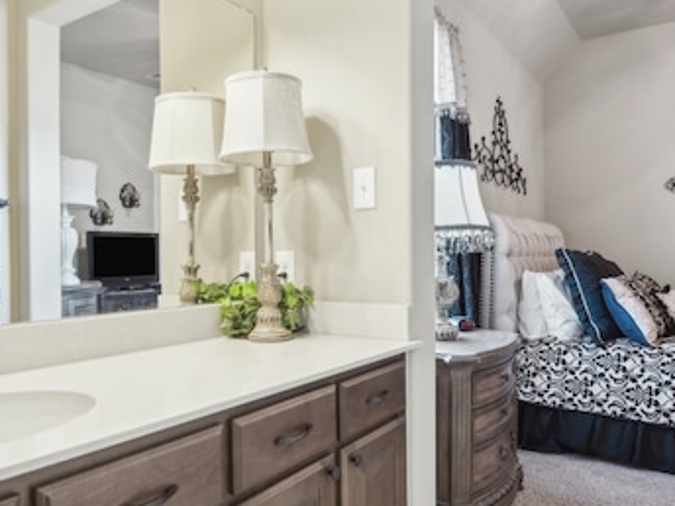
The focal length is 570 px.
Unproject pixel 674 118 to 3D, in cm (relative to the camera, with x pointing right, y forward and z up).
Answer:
(263, 458, 105)

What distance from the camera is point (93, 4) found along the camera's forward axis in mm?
1538

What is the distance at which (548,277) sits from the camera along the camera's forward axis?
3.41 metres

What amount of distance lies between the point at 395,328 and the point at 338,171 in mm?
514

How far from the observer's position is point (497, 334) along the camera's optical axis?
8.89ft

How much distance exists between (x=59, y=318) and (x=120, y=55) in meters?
0.75

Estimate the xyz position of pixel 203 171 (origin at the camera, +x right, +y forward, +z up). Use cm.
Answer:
(-43, 184, 26)

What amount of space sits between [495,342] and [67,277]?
5.76 feet

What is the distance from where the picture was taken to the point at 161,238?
1.73 metres

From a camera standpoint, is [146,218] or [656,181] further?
[656,181]

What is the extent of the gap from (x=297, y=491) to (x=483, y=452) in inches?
50.8

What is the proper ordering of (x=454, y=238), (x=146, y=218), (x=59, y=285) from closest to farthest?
1. (x=59, y=285)
2. (x=146, y=218)
3. (x=454, y=238)

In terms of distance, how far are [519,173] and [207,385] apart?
3790 millimetres

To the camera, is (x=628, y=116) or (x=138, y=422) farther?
(x=628, y=116)

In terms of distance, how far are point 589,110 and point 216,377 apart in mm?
4631

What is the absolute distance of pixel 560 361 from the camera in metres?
3.11

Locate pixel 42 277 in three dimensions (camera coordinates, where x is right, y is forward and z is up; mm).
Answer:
(-715, 1361, -61)

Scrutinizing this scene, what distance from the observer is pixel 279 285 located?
67.7 inches

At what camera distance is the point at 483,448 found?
225cm

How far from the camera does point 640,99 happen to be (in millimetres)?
4709

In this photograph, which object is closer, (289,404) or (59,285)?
(289,404)

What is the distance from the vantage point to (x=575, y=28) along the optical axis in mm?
4653

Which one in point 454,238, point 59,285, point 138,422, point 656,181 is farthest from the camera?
point 656,181
